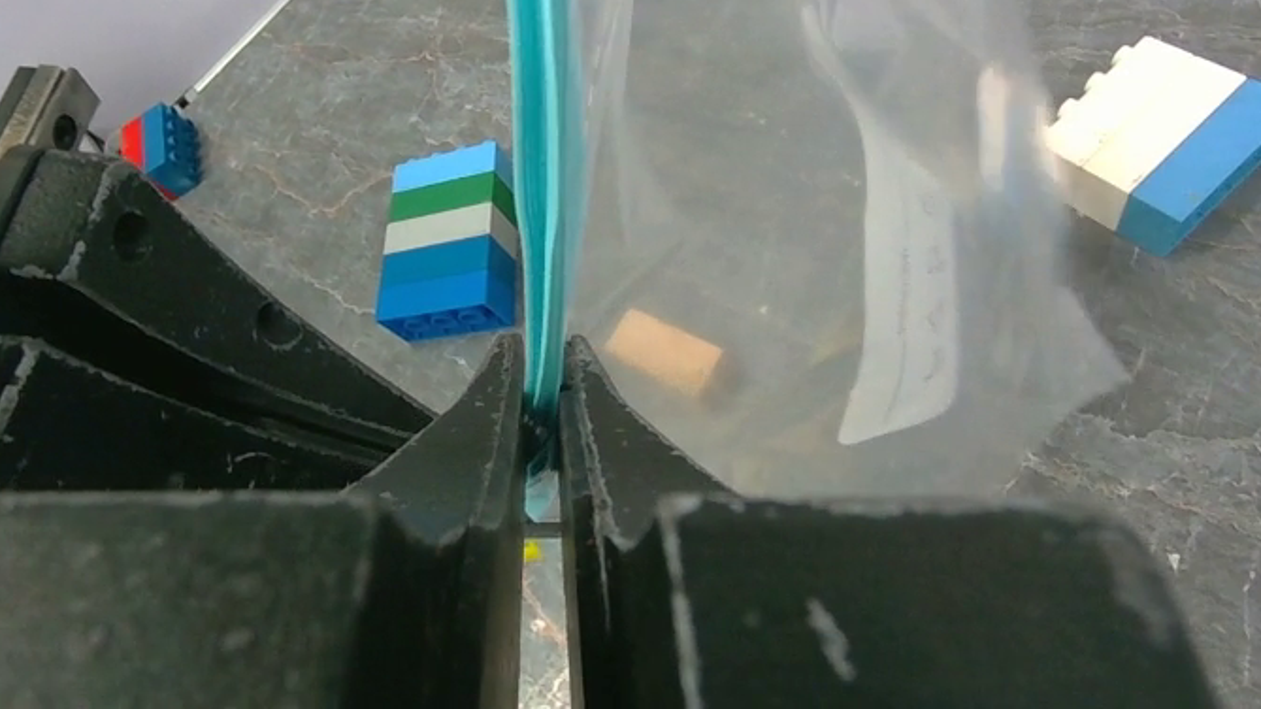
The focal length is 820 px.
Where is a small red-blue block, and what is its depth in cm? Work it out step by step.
Pixel: (159, 148)
Edge pixels: (137, 119), (200, 181)
Size in pixels = sqrt((200 - 137)^2 + (181 - 119)^2) = 88 px
True size ≈ 6.5 cm
Depth = focal length * true size / size in pixels = 820 * 6.5 / 88 = 60.6 cm
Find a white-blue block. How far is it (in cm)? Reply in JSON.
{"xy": [1171, 144], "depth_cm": 30.2}
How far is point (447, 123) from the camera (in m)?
0.505
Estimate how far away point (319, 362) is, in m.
0.149
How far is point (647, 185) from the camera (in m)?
0.421
